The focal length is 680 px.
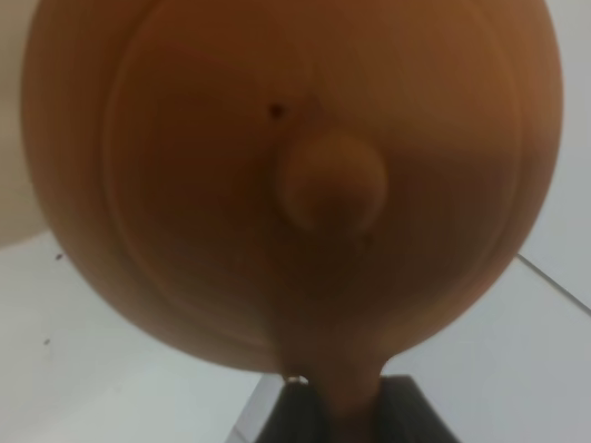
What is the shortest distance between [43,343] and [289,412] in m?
0.23

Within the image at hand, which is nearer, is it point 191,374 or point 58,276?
point 58,276

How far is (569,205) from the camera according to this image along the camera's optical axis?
0.45m

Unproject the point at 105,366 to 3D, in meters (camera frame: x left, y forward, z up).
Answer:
(0.101, 0.365, -0.077)

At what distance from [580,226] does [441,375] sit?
17.8cm

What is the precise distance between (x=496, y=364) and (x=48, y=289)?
356mm

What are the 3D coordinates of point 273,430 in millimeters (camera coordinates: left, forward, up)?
(3, 95, -29)

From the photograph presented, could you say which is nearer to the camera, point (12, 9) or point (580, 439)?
point (12, 9)

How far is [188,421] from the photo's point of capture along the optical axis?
54.4cm

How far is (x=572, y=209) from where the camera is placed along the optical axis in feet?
1.46

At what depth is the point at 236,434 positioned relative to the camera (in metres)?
0.70

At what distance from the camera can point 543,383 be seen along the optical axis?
0.49m

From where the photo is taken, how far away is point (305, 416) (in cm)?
9.8

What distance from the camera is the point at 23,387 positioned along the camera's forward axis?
1.040 feet

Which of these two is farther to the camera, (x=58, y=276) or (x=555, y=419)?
(x=555, y=419)

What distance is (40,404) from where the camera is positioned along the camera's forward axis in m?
0.34

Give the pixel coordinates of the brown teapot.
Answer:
(296, 169)

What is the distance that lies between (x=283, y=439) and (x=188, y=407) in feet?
1.48
